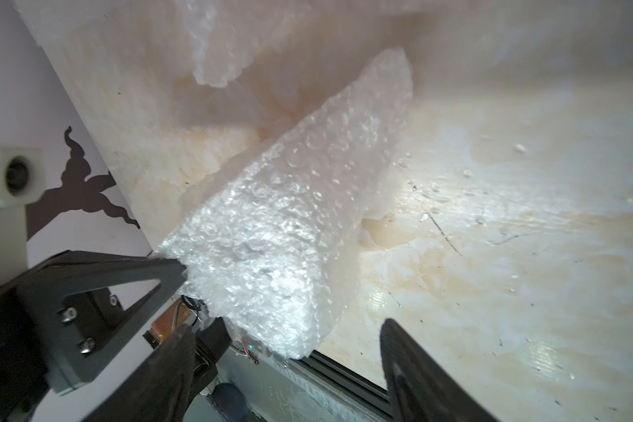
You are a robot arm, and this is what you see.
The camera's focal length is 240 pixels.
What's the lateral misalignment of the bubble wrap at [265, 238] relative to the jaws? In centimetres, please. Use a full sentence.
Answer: The arm's lateral step to align the jaws with the bubble wrap at [265, 238] is 1.3 cm left.
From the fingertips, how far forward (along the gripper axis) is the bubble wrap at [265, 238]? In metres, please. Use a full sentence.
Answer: Along where the gripper points, the separation between its tips and the bubble wrap at [265, 238] is 0.042 m.
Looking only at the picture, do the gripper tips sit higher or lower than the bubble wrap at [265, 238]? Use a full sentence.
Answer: In the picture, the gripper tips appear lower than the bubble wrap at [265, 238].
